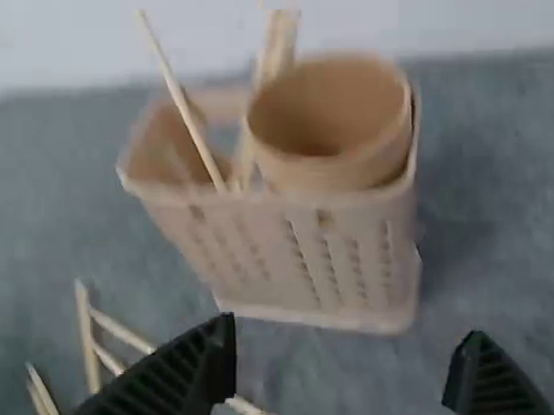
- depth of point (x=34, y=115) (cm): 62
- point (x=54, y=316) camera depth (cm): 44
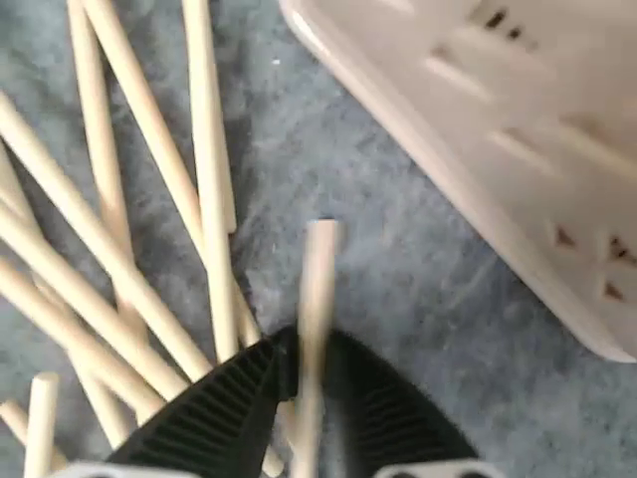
- depth of the single chopstick near (x=317, y=289) (cm): 12
- point (x=494, y=158) camera depth (cm): 11
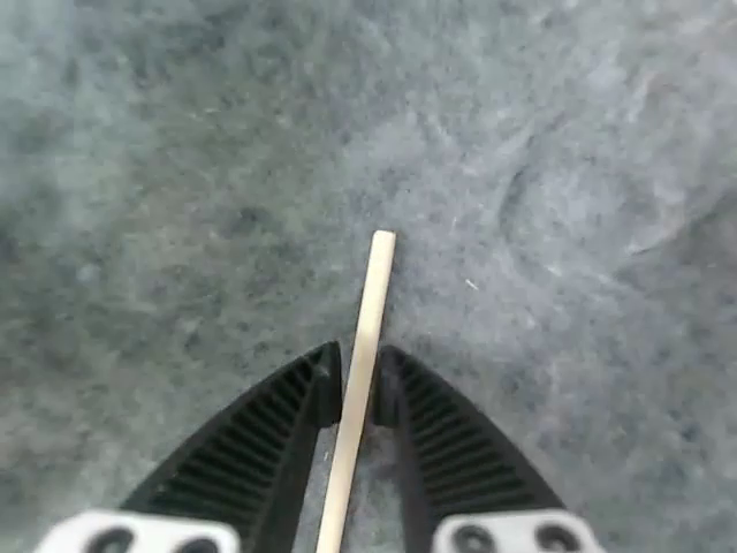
- depth of point (x=55, y=326) (cm): 14
- the single chopstick near (x=371, y=302) camera depth (cm): 13
